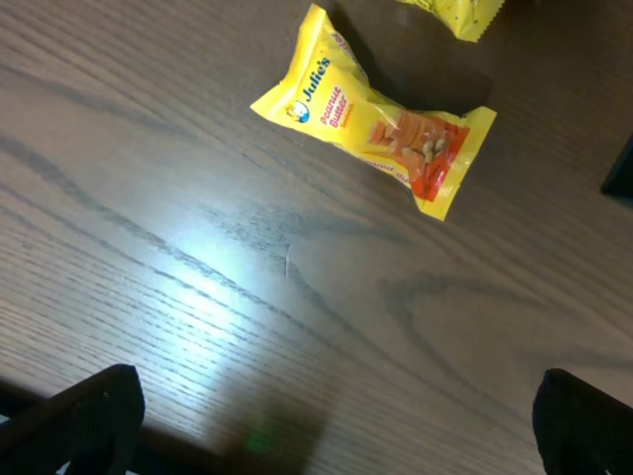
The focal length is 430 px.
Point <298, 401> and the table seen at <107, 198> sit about 0.177 m from each other.
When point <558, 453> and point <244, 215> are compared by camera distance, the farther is point <244, 215>.
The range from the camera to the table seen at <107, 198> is 0.263 m.
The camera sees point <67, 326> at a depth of 0.279 m.
